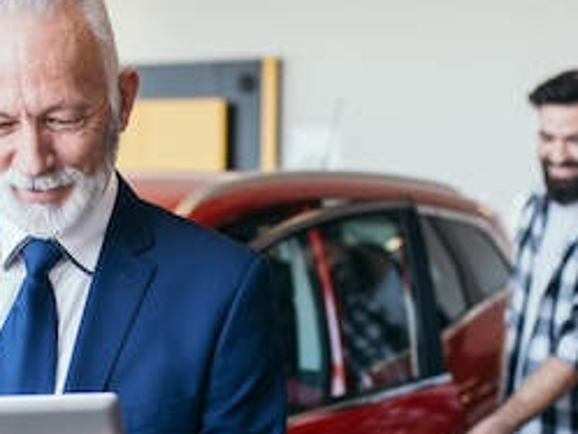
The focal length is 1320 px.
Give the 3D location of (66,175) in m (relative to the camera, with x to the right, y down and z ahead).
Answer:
(-0.23, -0.04, 1.37)

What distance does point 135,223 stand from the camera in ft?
4.83

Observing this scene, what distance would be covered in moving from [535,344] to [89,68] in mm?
1789

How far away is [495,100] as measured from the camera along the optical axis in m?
8.50

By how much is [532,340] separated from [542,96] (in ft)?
1.77

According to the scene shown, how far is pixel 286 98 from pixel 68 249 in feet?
26.4

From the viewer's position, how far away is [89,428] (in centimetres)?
118

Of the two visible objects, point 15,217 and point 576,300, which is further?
point 576,300

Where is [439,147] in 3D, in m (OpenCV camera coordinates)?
(0.98, -0.45, 8.69)

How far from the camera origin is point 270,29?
9537 millimetres

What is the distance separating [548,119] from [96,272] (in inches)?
66.7

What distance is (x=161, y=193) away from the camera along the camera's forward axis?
8.49 feet

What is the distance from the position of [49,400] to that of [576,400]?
6.43ft

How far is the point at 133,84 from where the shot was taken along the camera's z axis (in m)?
1.51

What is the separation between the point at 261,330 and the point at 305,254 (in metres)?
1.34

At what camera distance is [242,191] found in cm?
266

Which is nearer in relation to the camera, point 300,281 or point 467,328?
point 300,281

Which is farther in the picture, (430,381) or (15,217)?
(430,381)

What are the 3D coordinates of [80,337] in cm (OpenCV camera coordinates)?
(-22, 13, 138)

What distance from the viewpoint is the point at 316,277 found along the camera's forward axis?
2.83 meters

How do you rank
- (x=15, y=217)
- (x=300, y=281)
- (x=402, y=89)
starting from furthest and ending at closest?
(x=402, y=89)
(x=300, y=281)
(x=15, y=217)

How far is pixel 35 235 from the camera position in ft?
4.59

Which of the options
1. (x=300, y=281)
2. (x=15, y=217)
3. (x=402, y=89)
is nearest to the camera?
(x=15, y=217)
